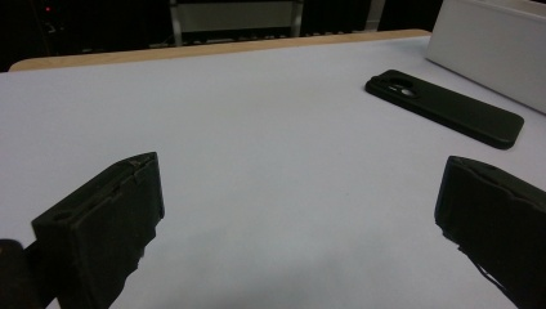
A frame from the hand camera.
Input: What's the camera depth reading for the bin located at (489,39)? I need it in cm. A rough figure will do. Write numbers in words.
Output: thirty-six centimetres
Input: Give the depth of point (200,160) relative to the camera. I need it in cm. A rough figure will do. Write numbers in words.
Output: twenty-three centimetres
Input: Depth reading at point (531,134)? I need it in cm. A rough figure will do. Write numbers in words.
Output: thirty centimetres
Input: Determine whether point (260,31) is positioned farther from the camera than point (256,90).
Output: yes
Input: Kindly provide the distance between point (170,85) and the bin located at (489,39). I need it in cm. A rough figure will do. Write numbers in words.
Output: forty-one centimetres
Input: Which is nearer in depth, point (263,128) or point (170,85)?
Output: point (263,128)
